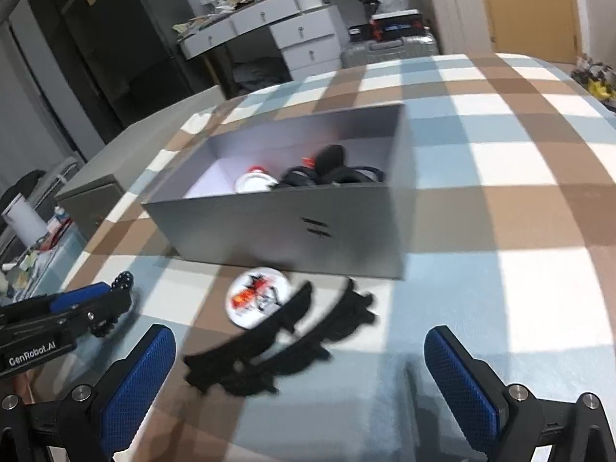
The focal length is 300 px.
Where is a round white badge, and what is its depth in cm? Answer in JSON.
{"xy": [259, 292], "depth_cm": 18.1}
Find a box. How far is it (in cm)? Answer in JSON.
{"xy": [356, 228], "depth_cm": 14.4}
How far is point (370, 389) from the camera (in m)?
0.124
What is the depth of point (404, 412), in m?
0.111
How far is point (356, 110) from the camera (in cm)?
19.4
